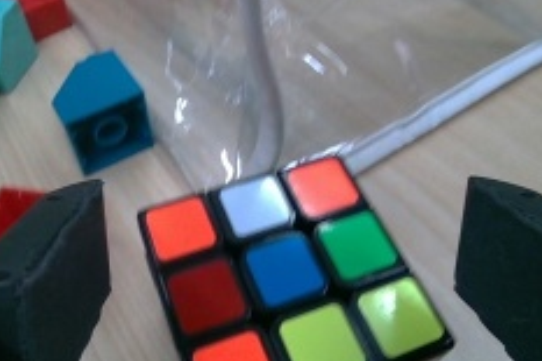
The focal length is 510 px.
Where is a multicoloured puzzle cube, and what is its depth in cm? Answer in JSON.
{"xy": [310, 329], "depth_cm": 10.5}
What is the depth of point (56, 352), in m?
0.07
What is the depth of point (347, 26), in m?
0.26
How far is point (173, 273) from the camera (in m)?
0.11
